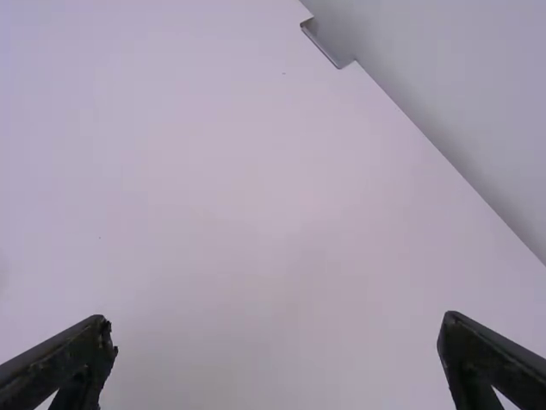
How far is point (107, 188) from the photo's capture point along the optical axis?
227mm

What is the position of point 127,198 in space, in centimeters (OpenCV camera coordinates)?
(-9.9, -0.4, 22.9)

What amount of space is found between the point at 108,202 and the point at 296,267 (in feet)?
0.46

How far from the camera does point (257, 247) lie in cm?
24.9

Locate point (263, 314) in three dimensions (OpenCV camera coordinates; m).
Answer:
(-0.006, 0.076, 0.233)

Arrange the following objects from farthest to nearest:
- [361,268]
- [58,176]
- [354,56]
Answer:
1. [354,56]
2. [361,268]
3. [58,176]

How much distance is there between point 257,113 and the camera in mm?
294

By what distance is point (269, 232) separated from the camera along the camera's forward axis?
0.26 meters

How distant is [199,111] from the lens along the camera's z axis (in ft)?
0.90

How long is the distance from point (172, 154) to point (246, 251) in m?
0.09

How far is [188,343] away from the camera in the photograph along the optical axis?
0.690 ft

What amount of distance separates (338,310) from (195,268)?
111mm

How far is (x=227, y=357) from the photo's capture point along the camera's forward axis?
21.5 centimetres

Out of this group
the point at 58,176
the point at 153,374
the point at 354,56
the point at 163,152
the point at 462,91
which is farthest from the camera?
the point at 354,56

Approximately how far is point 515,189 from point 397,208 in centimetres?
15.0

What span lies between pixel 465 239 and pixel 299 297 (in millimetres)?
189

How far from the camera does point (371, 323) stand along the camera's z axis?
0.26 meters

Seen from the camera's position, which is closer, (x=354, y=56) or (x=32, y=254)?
(x=32, y=254)

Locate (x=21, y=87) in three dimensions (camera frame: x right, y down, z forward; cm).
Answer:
(-17.3, -8.1, 23.2)

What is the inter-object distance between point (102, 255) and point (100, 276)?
14 mm

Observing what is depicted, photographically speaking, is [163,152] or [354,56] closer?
[163,152]

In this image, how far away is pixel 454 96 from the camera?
13.52 inches
